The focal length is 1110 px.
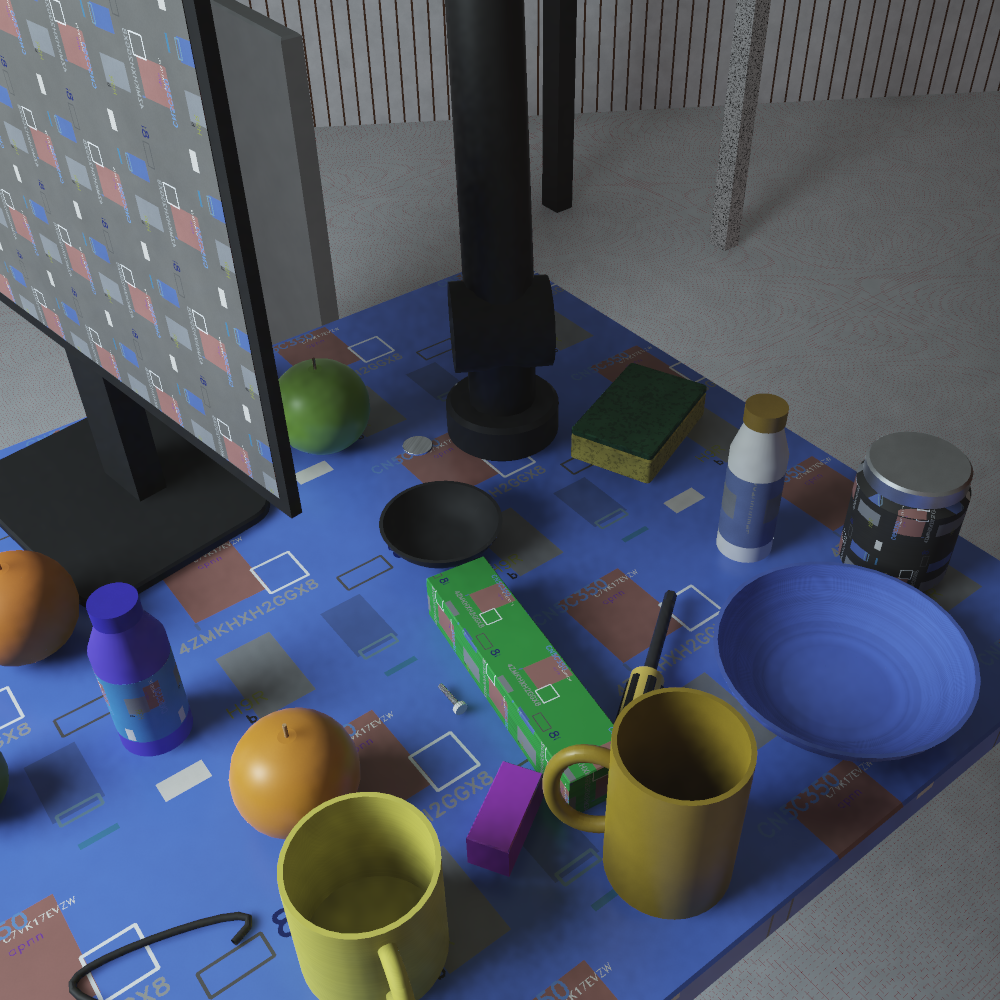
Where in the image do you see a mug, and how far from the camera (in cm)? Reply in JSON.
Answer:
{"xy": [653, 829], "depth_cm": 57.8}

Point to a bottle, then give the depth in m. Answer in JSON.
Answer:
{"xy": [137, 672], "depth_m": 0.671}

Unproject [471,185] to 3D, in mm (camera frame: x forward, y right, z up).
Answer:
(837, -21, 236)

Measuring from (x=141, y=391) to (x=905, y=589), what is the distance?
0.539 m

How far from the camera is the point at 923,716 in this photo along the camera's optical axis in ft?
2.360

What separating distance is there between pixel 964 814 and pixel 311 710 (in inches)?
52.45

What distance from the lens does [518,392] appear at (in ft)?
3.026

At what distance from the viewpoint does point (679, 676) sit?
0.763 m

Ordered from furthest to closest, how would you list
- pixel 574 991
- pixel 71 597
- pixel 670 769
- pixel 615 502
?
pixel 615 502 → pixel 71 597 → pixel 670 769 → pixel 574 991

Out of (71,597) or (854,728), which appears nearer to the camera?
(854,728)

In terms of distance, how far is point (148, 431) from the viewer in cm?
87.2

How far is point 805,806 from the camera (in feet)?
2.242

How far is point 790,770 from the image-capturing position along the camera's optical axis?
0.703m

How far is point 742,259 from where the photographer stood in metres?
2.958

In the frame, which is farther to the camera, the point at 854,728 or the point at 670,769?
the point at 854,728

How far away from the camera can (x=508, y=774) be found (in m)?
0.673

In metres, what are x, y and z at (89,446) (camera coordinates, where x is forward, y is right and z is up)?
(0.955, -0.352, 0.046)

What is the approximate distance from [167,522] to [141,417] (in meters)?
0.085

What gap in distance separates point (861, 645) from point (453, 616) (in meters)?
0.285
